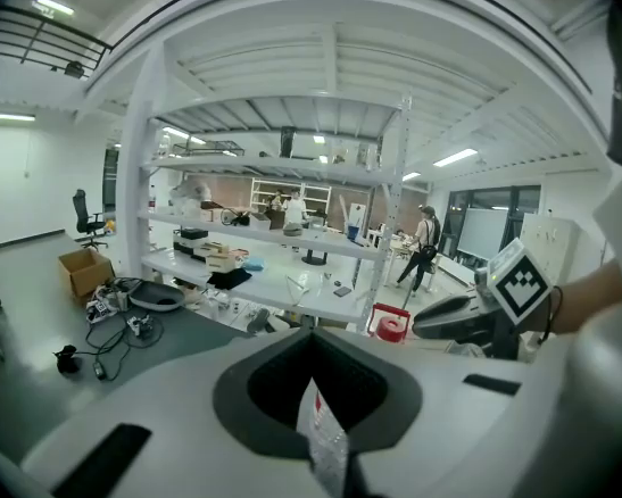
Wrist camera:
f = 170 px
**What is the Euclidean distance between pixel <429, 123> and pixel <450, 124>, in metres? No need to be exact. Tell me briefly.**
Straight-line distance, pixel <429, 123> to pixel <450, 124>: 0.3 metres.

**Depth to pixel <276, 230>, please. Report lengths in metres. No need to be exact. Answer in a sentence.**
From where the picture was taken, pixel <276, 230> is about 1.1 metres away.

**how far is it pixel <413, 252> to pixel <424, 129>
Report lengths in metres. No need to be exact. Answer in a sentence.**
Taking depth into account, pixel <413, 252> and pixel <424, 129> are 2.1 metres apart.

**Pixel <413, 252> is how far from the camera, in metres? No need to be exact. Answer in a sentence.**
Pixel <413, 252> lies at roughly 2.6 metres from the camera.

**What is the direct line distance between pixel <433, 226> and pixel <276, 230>, in metres? No need to be exact. Answer in a sentence.**
The actual distance between pixel <433, 226> and pixel <276, 230> is close to 2.7 metres.

